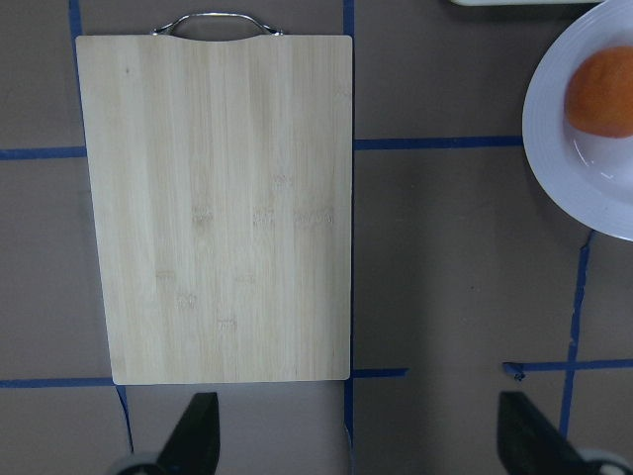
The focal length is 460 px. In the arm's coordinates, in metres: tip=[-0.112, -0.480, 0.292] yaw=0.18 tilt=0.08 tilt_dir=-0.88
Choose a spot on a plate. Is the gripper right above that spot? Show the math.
Plate: at (584, 170)
Where the gripper would land: (322, 245)
Error right in the image ~ 0.253 m
Error up in the image ~ 0.067 m
Image right, in the arm's axes = (cos(yaw), sin(yaw)) = (cos(0.18), sin(0.18)) = (0.984, 0.179)
Image up, in the arm's axes = (-sin(yaw), cos(yaw)) = (-0.179, 0.984)
Move = error right * image right + error up * image up = 0.253 * (0.984, 0.179) + 0.067 * (-0.179, 0.984) = (0.237, 0.111) m
Goal = tip + move = (-0.112, -0.480) + (0.237, 0.111) = (0.125, -0.369) m
Length of the move = sqrt(0.237**2 + 0.111**2) = 0.262 m
Lined up (within 0.02 m)? 0.262 >= 0.02, so no
